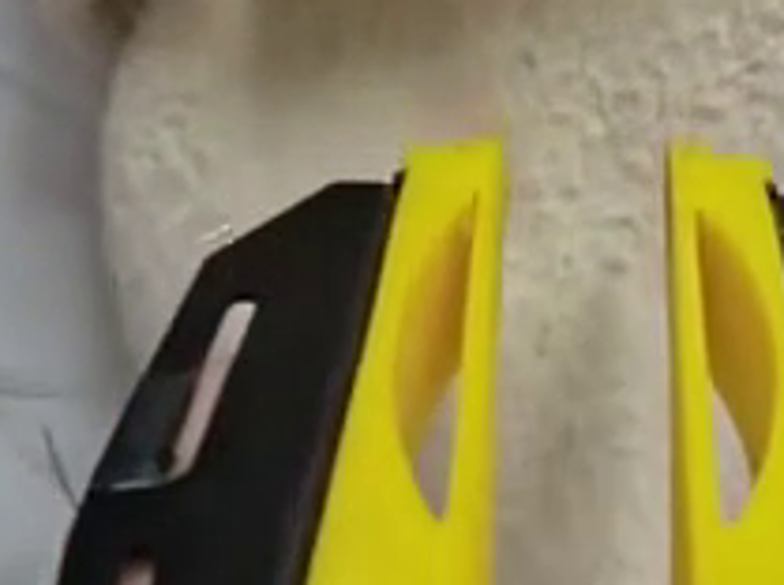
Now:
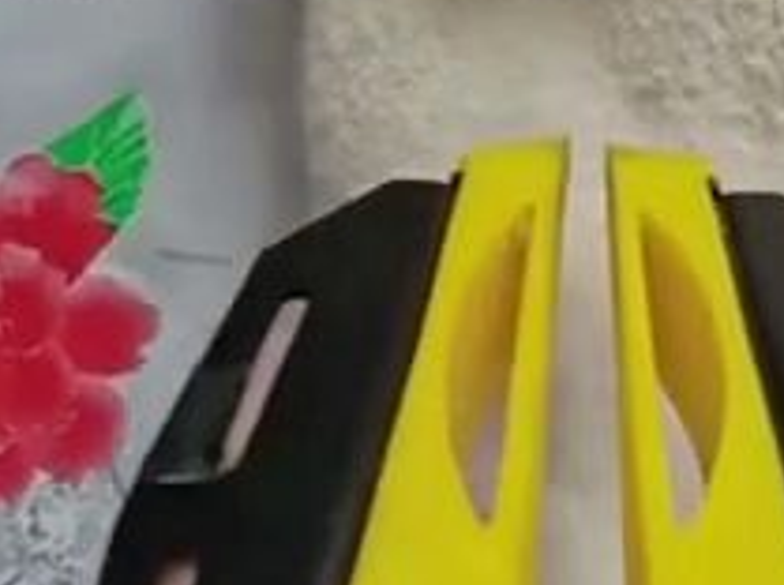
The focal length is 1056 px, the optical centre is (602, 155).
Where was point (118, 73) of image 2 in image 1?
out of view
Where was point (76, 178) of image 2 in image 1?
out of view
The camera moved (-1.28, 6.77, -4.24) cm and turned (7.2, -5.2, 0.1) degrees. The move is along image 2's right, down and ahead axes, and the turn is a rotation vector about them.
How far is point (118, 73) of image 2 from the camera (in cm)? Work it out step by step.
Same point in image 1: out of view, so can't triangulate
Estimated depth ≈ 31.9 cm
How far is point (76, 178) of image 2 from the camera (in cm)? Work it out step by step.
Same point in image 1: out of view, so can't triangulate
Estimated depth ≈ 31.3 cm
